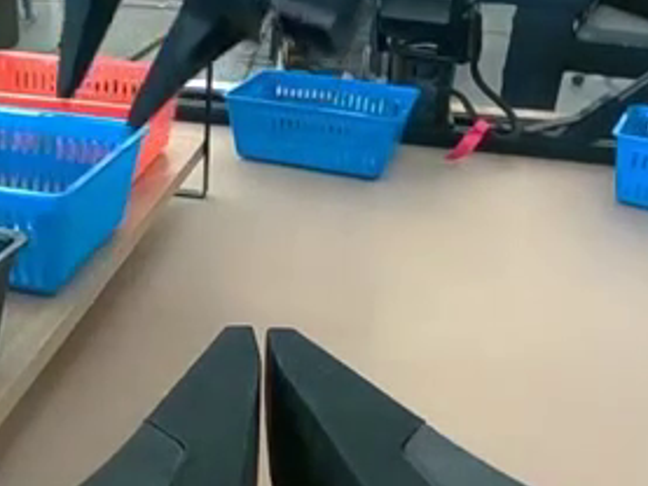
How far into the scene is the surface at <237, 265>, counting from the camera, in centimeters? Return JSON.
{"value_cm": 46.0}

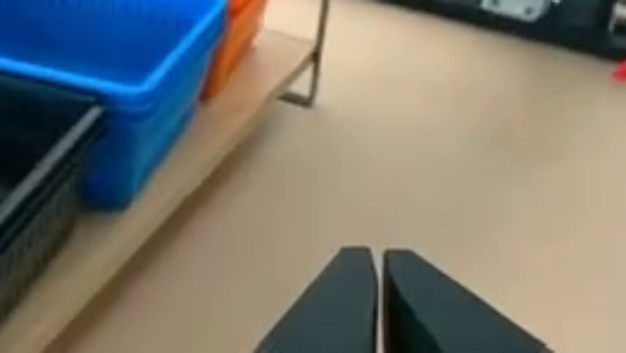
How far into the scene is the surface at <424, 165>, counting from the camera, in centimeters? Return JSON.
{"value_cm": 56.1}

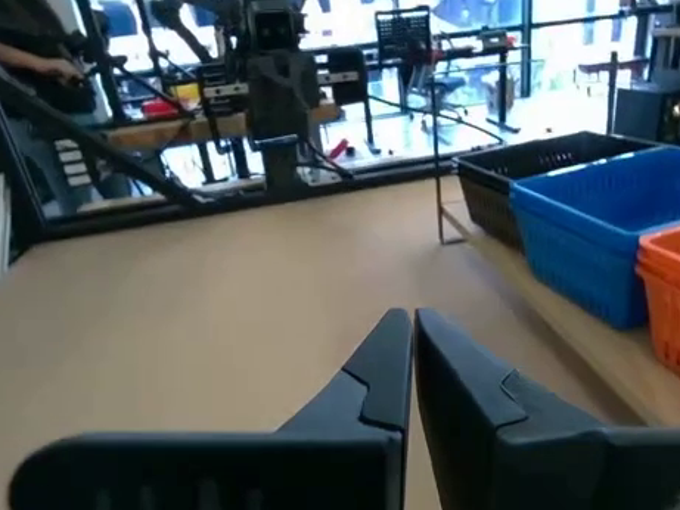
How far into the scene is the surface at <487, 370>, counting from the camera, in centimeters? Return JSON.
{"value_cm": 7.4}

